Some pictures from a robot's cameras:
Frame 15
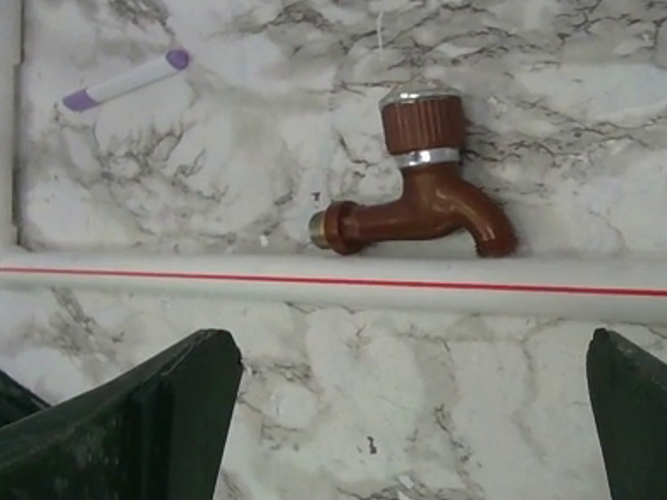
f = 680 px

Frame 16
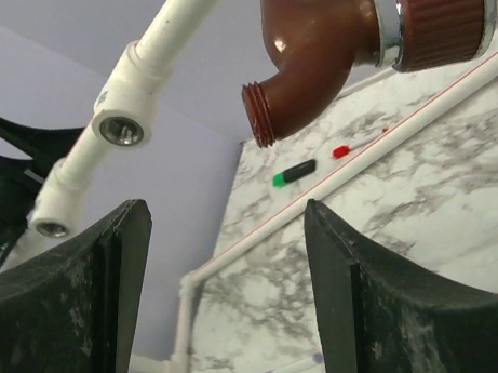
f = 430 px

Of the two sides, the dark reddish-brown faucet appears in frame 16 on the right.
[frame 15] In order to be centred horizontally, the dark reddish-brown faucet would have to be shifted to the left.
